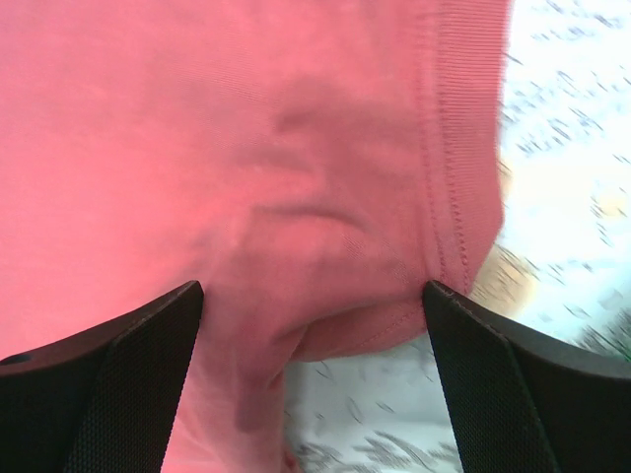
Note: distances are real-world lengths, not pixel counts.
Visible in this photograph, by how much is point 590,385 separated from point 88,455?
9.2 cm

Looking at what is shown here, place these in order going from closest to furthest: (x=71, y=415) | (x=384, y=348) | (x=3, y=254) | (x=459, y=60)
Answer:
1. (x=71, y=415)
2. (x=459, y=60)
3. (x=384, y=348)
4. (x=3, y=254)

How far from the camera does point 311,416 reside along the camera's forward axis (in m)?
0.176

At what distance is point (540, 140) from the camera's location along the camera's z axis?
13.5 cm

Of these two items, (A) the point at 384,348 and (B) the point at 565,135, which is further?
(A) the point at 384,348

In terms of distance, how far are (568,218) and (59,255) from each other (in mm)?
212

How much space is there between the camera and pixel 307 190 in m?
0.140

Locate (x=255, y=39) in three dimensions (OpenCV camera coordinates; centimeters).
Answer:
(-2.2, -7.3, 13.9)

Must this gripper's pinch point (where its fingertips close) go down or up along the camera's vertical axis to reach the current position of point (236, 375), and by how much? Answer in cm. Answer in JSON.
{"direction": "down", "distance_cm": 3.2}

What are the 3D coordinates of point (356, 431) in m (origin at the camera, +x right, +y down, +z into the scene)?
(0.018, 0.086, 0.174)

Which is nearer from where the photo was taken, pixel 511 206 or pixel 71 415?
pixel 71 415

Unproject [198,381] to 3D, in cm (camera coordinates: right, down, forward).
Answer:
(-4.6, 5.5, 15.1)

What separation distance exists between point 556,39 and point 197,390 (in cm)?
18.0

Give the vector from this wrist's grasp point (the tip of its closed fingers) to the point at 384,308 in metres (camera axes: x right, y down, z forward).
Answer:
(0.028, 0.007, 0.000)

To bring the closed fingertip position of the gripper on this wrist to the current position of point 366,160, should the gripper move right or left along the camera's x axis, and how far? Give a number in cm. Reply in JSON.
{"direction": "right", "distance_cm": 1.9}

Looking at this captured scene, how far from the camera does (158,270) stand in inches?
6.47

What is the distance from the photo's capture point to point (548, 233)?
14.1 cm

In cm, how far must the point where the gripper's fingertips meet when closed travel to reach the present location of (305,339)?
2.1

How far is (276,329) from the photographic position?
0.143m

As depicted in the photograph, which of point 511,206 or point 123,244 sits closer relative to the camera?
point 511,206

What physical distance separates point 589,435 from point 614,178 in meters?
0.109

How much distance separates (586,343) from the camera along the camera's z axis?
5.85 inches

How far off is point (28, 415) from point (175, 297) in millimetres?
65

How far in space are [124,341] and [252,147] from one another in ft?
0.274

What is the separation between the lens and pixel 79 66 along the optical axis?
15.4 cm

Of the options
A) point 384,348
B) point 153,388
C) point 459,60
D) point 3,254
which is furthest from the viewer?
point 3,254

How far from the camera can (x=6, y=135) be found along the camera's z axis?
0.166 meters
